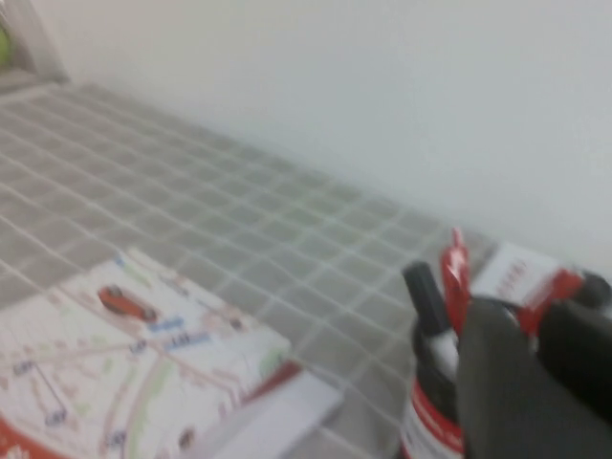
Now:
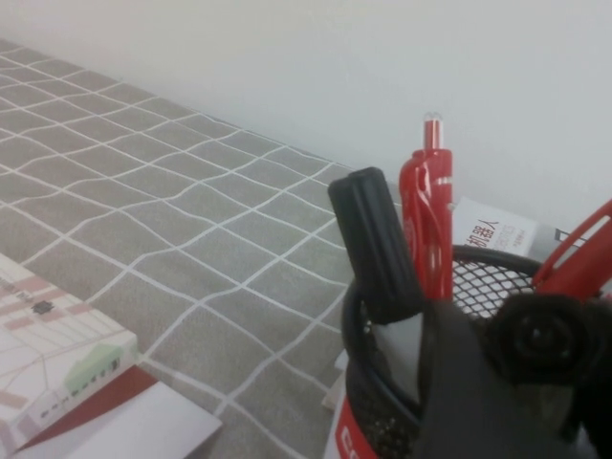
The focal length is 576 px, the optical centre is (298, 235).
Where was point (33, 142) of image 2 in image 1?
[195, 201]
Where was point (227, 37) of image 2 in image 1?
[325, 114]
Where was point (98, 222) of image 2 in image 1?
[250, 264]
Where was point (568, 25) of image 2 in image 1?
[582, 120]
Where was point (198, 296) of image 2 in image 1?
[321, 317]
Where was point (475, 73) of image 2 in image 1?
[515, 149]
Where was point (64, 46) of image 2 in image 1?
[197, 112]
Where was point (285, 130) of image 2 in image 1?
[369, 182]
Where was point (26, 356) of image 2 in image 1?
[234, 353]
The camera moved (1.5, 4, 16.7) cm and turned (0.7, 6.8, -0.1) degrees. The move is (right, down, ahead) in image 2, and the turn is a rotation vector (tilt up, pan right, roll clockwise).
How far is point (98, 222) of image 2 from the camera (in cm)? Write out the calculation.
In image 1: (250, 264)
Lens distortion: small
Without the rotation = (250, 264) rotated by (-0.7, -6.8, 0.1) degrees = (180, 271)
Parallax in x = 180 - 98 = 82 px
Pixels from centre = 180 - 298 = -118 px
Depth = (focal length × move right - pixels from centre × move ahead) / parallax = (576 × 1.5 - (-118) × 16.7) / 82 = (864 - (-1970.6)) / 82 = 2834.6 / 82 = 34.6 cm
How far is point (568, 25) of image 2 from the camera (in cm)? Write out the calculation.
In image 1: (582, 120)
Lens distortion: small
Without the rotation = (582, 120) rotated by (-0.7, -6.8, 0.1) degrees = (501, 133)
Parallax in y = 133 - 25 = 108 px
Pixels from centre = 133 - 235 = -102 px
Depth = (focal length × move down - pixels from centre × move ahead) / parallax = (576 × 4 - (-102) × 16.7) / 108 = (2304 - (-1703.4)) / 108 = 4007.4 / 108 = 37.1 cm
